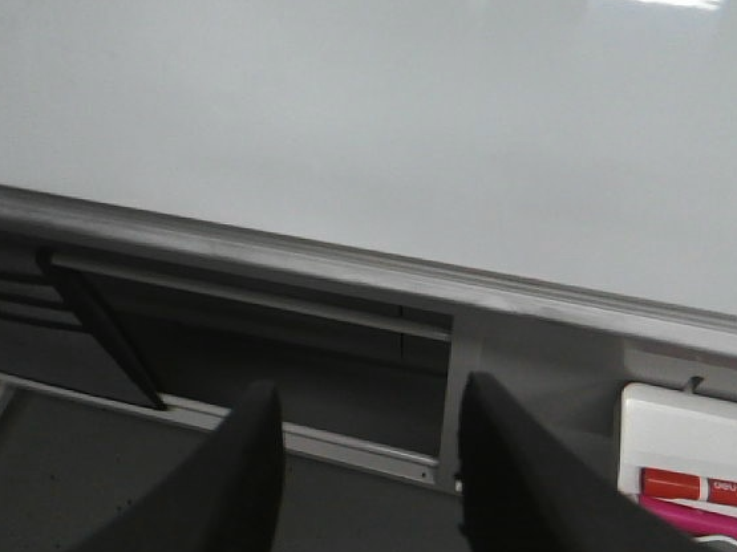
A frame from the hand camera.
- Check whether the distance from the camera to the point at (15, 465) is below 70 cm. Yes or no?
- No
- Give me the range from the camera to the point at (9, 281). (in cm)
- Roughly 50.8 cm from the viewpoint.
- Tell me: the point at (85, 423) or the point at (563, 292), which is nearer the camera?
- Going with the point at (563, 292).
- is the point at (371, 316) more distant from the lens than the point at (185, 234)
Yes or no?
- Yes
